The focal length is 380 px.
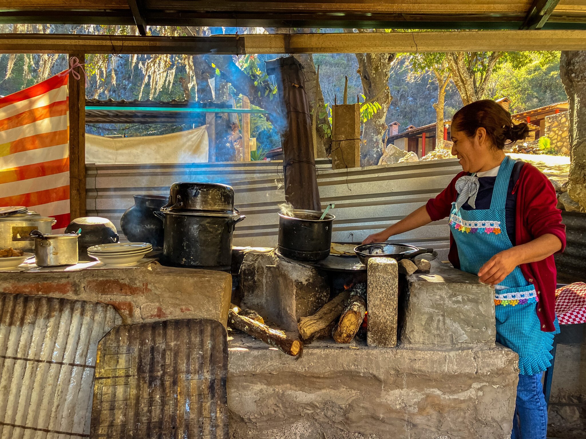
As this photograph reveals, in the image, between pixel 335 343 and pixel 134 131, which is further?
pixel 134 131

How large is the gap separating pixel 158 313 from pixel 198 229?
63 cm

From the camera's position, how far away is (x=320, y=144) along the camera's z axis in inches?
301

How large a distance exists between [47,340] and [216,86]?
20221mm

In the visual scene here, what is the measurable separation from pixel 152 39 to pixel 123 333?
2.72 metres

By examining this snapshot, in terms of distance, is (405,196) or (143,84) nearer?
(405,196)

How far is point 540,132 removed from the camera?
67.1 feet

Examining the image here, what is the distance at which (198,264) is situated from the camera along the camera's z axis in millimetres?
2773

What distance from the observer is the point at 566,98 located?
102 ft

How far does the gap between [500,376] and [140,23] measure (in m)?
3.66

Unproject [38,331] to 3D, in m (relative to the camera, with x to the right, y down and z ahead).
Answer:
(-1.60, 0.71, 2.40)

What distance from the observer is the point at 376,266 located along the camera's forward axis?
2.46 meters

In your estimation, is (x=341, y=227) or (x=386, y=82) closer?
(x=341, y=227)

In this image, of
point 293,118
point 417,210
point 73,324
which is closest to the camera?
point 73,324

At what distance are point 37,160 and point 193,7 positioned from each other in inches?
129

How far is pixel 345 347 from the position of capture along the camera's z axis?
2500mm

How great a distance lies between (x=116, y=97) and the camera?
28688 mm

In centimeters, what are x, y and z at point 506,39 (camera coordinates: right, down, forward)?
(199, -168, 354)

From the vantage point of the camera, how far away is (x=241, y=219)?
9.52 feet

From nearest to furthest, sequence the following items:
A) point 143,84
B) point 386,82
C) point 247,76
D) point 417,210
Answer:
point 417,210, point 247,76, point 386,82, point 143,84

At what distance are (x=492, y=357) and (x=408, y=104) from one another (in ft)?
148

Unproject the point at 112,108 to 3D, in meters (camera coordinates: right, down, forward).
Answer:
(-3.93, -2.42, 8.30)

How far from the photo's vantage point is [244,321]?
2713mm
